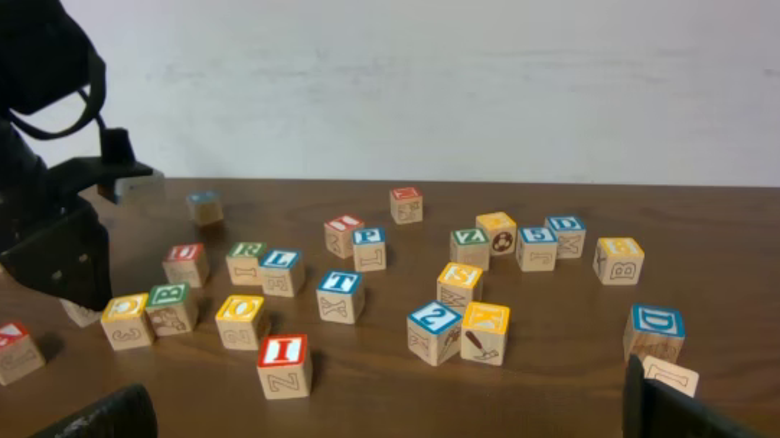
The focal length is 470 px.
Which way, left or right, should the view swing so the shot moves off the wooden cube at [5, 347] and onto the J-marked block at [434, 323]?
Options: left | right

right

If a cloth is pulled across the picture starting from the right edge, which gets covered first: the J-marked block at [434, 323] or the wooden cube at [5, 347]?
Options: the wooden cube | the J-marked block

the J-marked block

